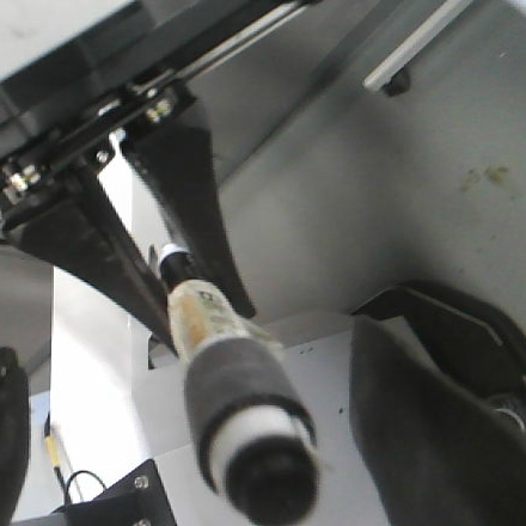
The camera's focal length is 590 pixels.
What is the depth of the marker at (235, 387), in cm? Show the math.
True span ≈ 2.0 cm
Endpoints: (185, 399), (287, 376)
Apparent span = √((287 - 185)² + (399 - 376)²) = 105 px
Depth = focal length × true span / apparent span = 590 × 2.0 / 105 = 11.2 cm
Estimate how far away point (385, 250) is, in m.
1.035
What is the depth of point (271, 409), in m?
0.103
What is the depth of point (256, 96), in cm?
112.3
